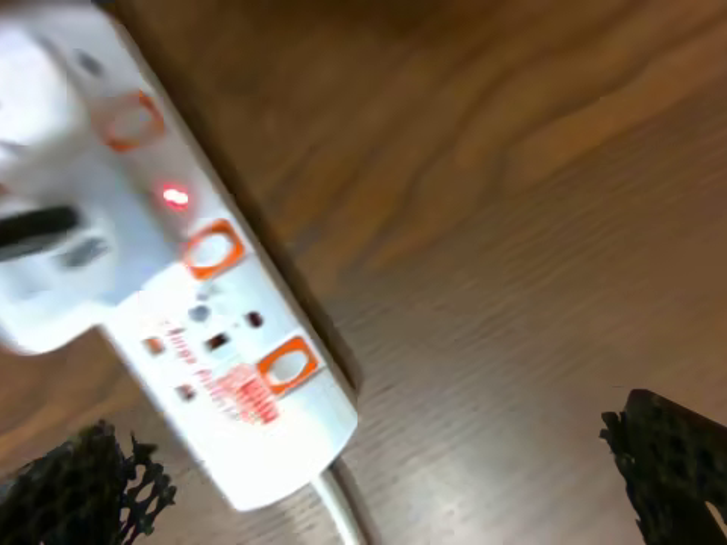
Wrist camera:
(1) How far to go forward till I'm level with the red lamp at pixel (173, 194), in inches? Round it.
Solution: 4 inches
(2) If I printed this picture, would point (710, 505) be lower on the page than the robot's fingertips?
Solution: Yes
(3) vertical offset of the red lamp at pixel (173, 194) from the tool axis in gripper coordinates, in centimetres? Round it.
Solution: Up: 2 centimetres
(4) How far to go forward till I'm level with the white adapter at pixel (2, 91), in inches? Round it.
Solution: 4 inches
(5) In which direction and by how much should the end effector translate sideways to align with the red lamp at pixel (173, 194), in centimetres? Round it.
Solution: Left: 7 centimetres
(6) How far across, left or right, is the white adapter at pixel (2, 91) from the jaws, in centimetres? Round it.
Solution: Left: 12 centimetres
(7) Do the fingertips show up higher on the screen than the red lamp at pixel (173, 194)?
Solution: No
